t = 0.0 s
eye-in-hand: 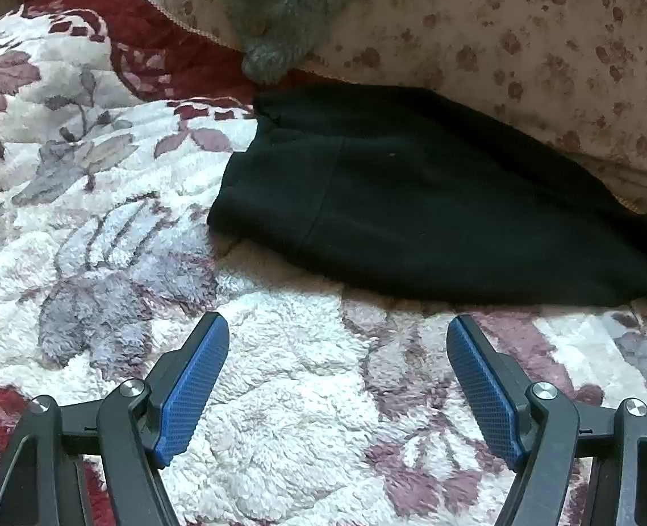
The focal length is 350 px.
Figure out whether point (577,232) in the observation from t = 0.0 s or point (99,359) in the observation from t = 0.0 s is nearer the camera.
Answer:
point (99,359) in the observation from t = 0.0 s
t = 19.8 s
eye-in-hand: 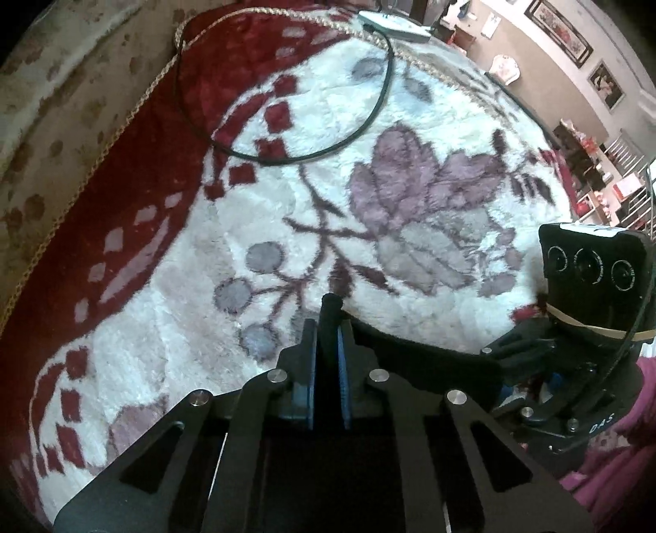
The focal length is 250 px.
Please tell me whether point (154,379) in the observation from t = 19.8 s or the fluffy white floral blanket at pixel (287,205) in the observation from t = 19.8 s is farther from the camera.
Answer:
fluffy white floral blanket at pixel (287,205) in the observation from t = 19.8 s
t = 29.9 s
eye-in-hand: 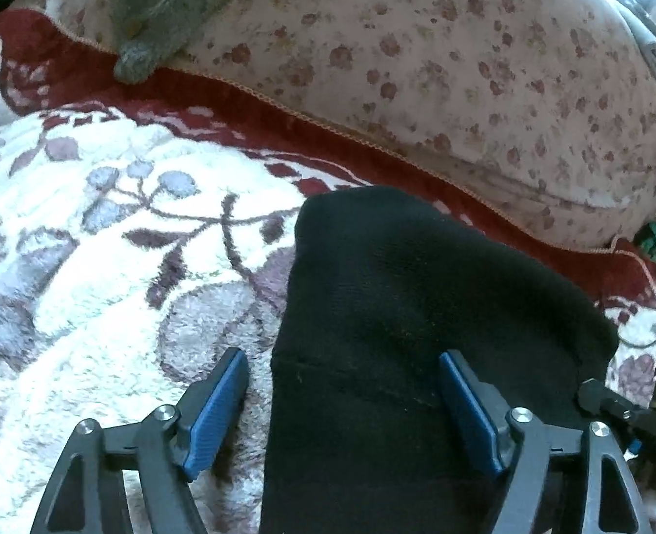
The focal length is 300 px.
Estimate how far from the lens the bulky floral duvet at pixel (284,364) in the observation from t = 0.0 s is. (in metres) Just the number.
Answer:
0.157
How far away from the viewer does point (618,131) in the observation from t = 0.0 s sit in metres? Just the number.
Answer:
0.289
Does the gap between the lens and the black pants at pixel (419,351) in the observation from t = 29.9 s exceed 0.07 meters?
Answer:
Yes.
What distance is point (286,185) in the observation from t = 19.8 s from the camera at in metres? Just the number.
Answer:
0.191
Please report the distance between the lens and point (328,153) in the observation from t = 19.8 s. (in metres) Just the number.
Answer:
0.182
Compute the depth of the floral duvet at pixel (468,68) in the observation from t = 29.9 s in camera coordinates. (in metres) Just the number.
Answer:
0.293
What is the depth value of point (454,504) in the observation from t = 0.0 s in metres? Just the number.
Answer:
0.120
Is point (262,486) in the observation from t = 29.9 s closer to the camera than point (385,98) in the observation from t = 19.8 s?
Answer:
Yes.
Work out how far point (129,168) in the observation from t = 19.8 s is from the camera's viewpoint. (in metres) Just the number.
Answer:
0.162
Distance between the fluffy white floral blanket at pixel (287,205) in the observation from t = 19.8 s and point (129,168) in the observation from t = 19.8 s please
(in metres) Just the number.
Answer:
0.154
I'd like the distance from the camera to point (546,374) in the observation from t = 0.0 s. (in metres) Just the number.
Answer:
0.159
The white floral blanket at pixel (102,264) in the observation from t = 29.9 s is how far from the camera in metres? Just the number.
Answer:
0.116
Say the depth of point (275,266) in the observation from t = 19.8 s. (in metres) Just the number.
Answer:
0.157
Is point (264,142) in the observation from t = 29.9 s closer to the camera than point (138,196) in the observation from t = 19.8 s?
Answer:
No.
